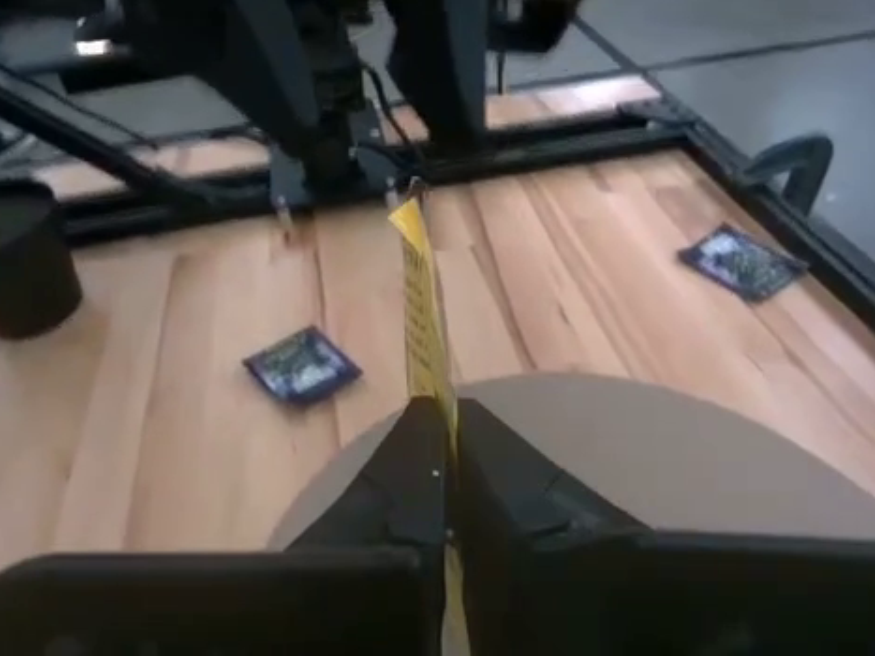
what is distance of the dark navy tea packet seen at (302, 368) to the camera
It's roughly 44.3 centimetres from the lens.
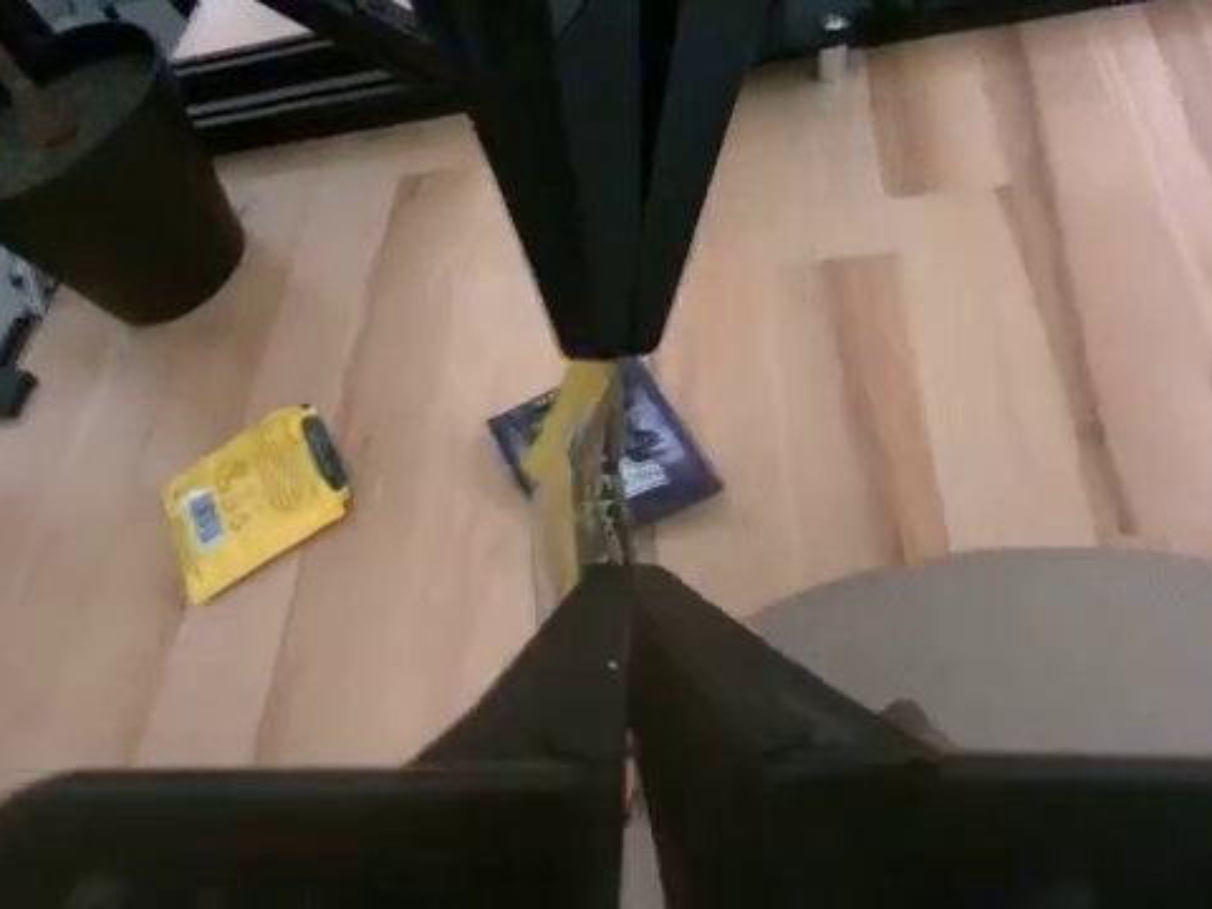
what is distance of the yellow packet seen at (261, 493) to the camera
It's roughly 33.0 centimetres from the lens.
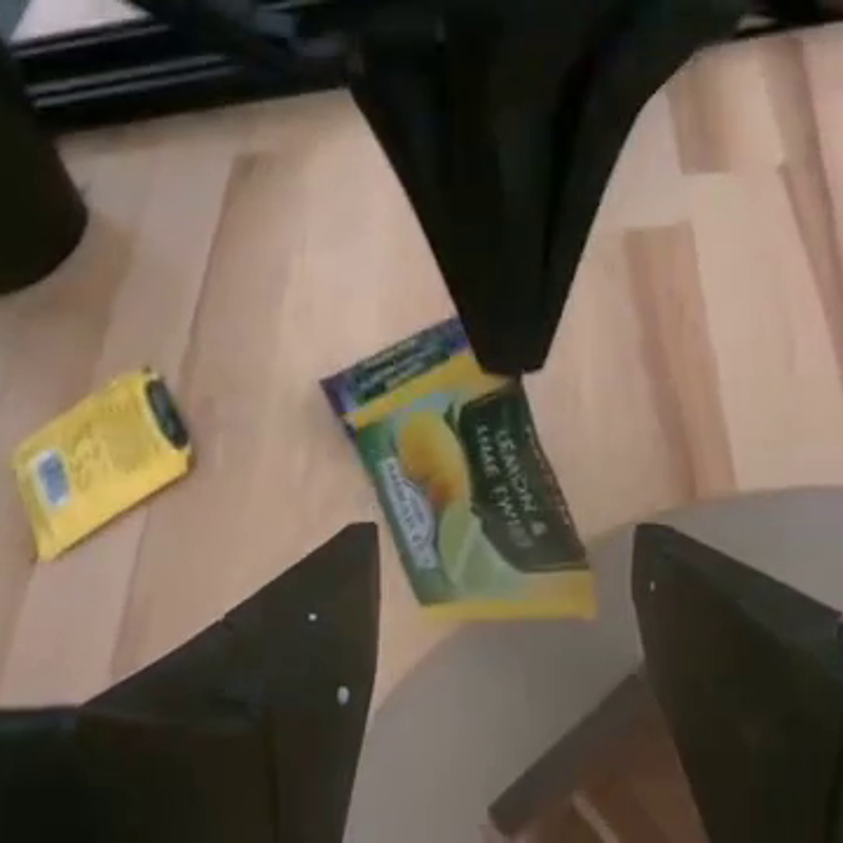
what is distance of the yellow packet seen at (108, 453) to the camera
It's roughly 32.4 centimetres from the lens.
